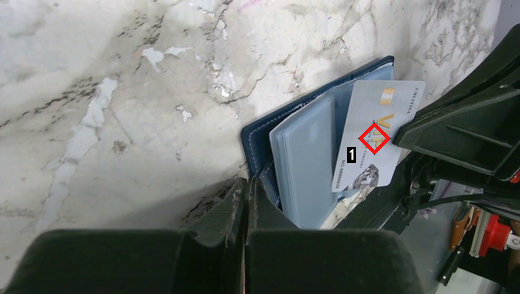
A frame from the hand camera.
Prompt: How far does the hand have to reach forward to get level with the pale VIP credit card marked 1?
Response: 45 mm

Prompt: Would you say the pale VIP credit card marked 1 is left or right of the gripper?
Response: right

